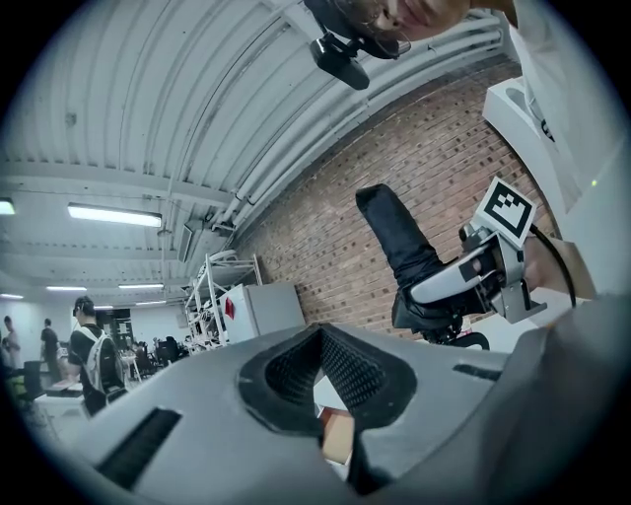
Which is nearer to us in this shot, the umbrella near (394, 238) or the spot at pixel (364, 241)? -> The umbrella near (394, 238).
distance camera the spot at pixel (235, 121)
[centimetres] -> Roughly 104 centimetres.
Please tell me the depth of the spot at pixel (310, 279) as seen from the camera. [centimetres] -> Roughly 140 centimetres.
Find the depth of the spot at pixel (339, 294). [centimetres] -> Roughly 121 centimetres.
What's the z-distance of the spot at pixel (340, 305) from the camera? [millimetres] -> Roughly 1200 millimetres.
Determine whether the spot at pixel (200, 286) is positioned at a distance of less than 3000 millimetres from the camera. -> Yes.
